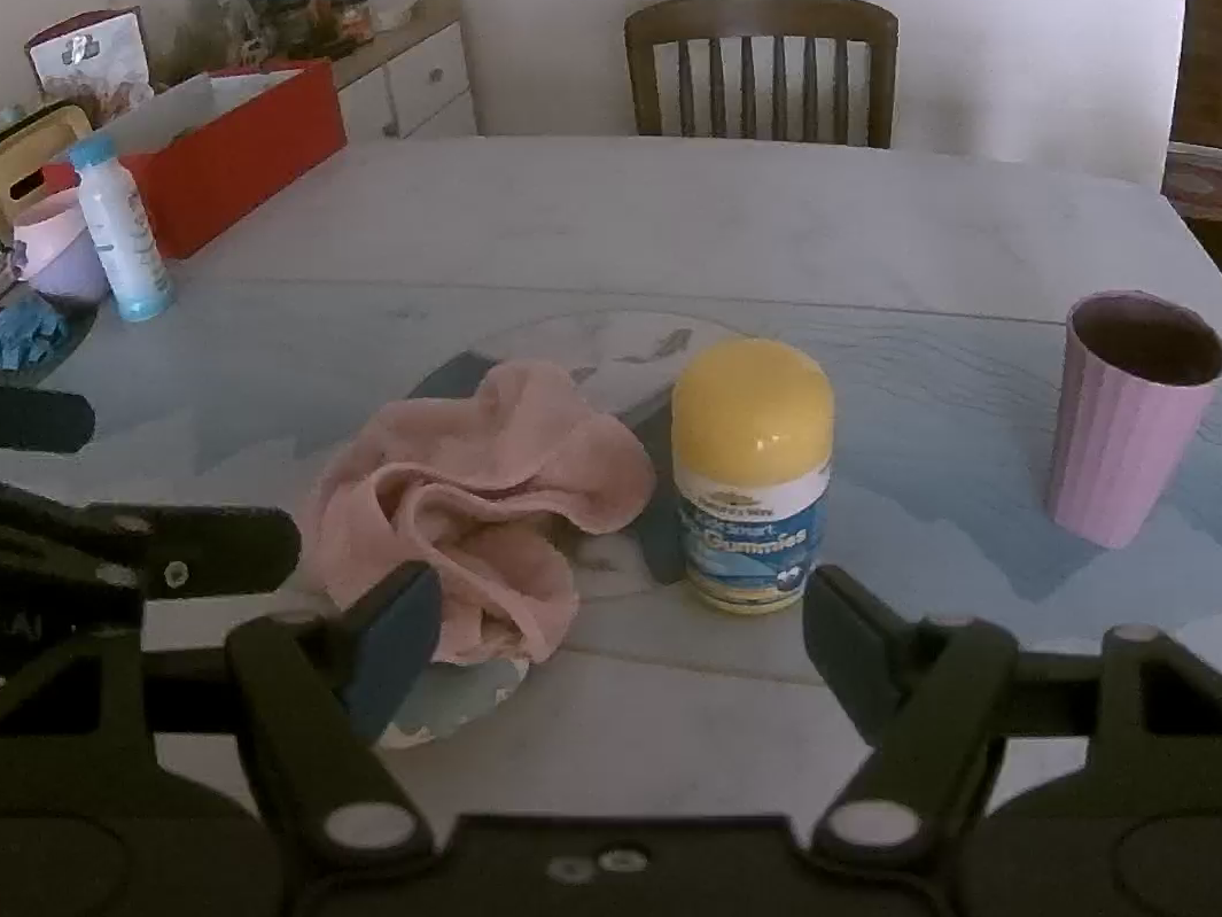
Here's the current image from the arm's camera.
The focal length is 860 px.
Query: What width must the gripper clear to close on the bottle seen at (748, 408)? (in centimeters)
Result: ~5.7 centimeters
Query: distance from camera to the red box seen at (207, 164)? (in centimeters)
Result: ~72.2 centimeters
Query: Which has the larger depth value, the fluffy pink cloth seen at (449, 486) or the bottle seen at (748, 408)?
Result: the fluffy pink cloth
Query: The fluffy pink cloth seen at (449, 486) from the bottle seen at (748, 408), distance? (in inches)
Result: ~5.4 inches
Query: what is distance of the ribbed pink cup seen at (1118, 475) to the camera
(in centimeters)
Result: ~32.6 centimeters
